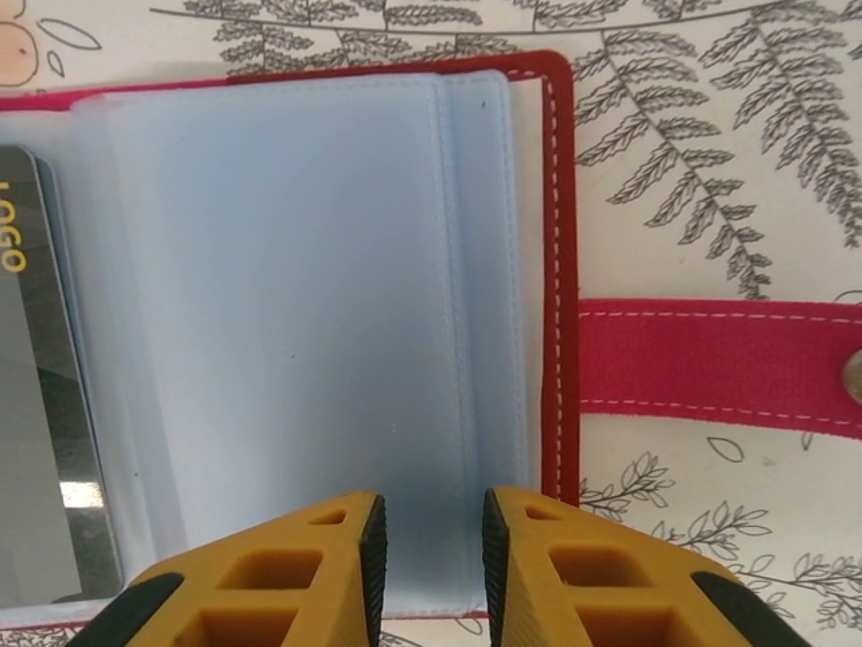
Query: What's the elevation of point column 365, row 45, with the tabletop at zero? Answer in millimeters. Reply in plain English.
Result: It's 0 mm up.
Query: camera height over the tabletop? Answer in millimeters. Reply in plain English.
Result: It's 98 mm up.
